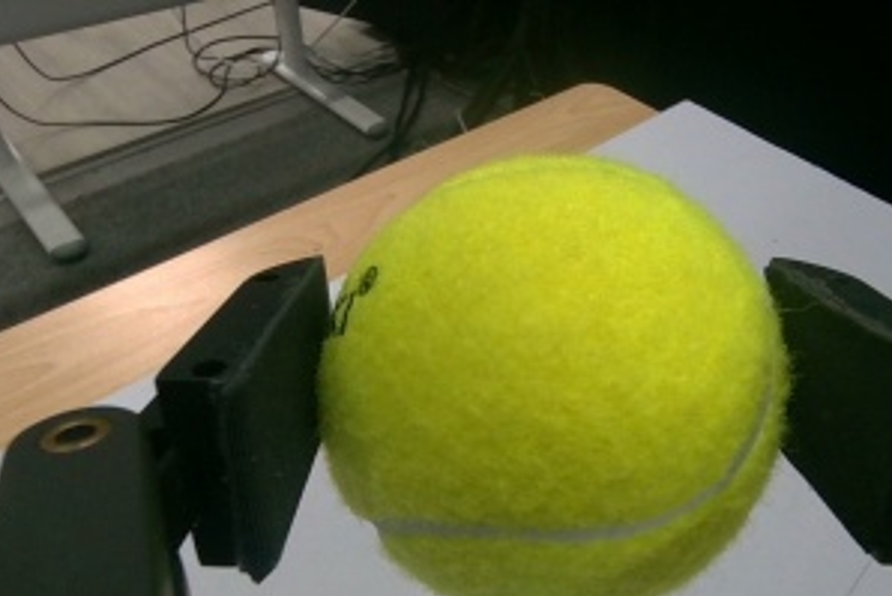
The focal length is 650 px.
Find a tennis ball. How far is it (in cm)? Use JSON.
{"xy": [552, 381], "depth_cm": 7.9}
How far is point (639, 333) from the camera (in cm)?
8.1
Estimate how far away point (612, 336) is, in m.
0.080
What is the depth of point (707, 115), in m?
0.541
